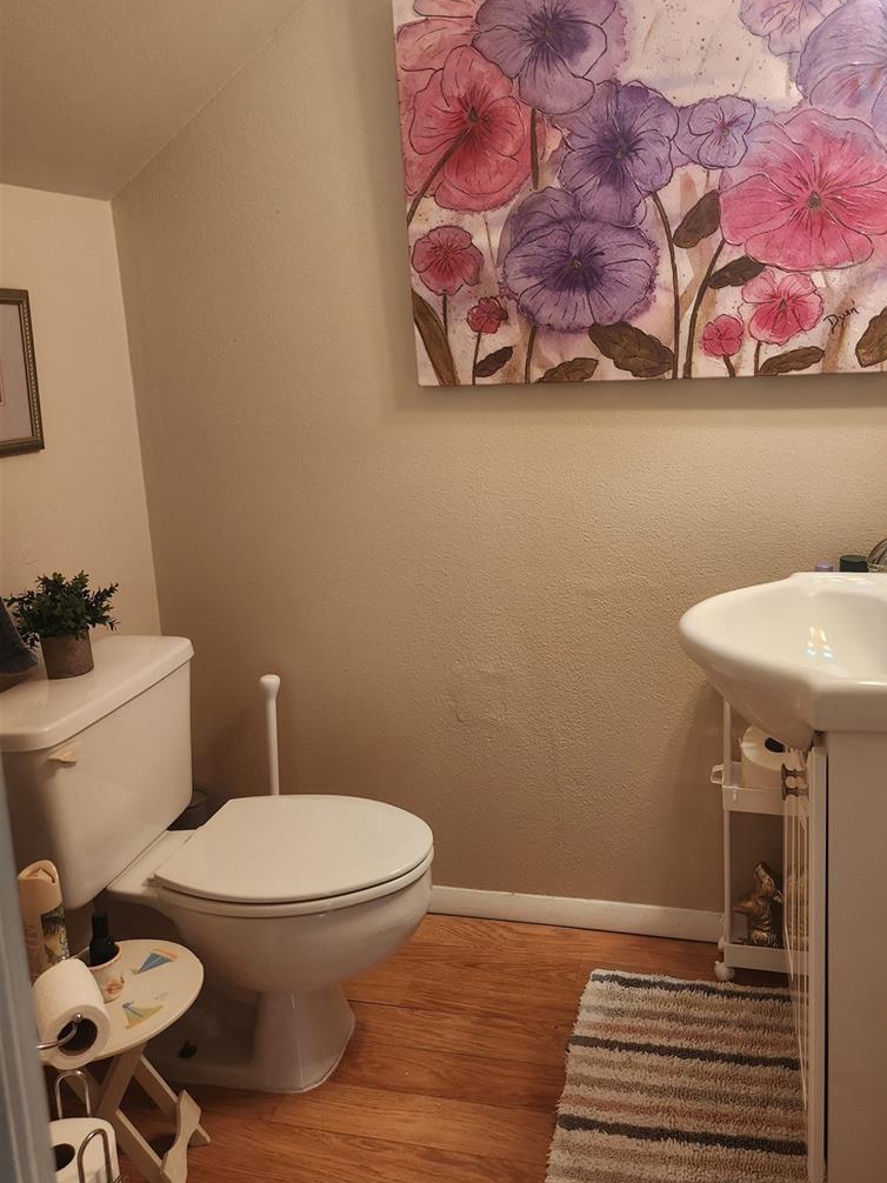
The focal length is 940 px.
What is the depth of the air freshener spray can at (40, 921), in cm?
140.5
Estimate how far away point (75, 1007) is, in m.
1.036
